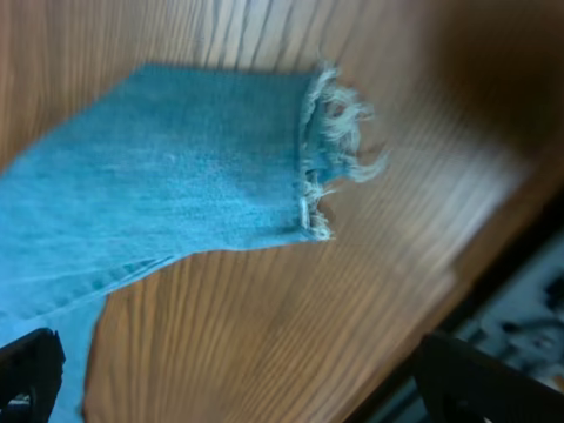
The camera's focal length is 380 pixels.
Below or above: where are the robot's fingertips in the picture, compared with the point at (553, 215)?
below
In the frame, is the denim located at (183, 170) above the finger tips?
yes
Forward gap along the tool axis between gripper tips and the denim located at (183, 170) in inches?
5.8 inches
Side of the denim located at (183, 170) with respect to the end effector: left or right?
left
